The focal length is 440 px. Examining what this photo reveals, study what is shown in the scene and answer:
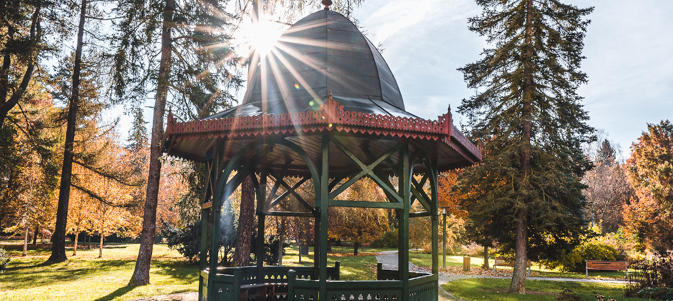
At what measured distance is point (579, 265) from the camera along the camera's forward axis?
2553cm

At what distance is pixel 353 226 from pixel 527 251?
1451 centimetres

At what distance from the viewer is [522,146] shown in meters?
17.2

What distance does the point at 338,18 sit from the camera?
9.17 m

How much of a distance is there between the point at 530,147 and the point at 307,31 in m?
11.9

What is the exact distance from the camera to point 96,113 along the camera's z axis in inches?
981

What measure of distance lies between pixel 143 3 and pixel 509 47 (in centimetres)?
1418

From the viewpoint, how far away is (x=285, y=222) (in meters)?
27.9

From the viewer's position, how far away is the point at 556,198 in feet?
61.4

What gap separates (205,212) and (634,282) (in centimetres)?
1872

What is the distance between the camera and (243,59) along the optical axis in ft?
55.9

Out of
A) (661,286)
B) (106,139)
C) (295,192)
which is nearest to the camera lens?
(295,192)

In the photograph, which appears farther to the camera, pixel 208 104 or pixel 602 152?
pixel 602 152

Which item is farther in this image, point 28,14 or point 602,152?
point 602,152

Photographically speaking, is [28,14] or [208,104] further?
[28,14]

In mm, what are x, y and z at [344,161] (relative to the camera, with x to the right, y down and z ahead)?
(180, 252, 10531)

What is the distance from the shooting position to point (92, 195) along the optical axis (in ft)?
79.3

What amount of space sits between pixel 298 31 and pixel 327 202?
426 cm

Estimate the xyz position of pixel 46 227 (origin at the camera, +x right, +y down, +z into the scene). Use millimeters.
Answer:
(-20542, 5471, 31078)

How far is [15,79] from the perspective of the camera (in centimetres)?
1920

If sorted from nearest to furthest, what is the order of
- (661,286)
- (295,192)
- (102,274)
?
(295,192) → (661,286) → (102,274)

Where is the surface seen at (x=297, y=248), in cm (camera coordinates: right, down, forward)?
(-419, 1061, 4738)

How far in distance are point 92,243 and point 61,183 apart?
2789cm
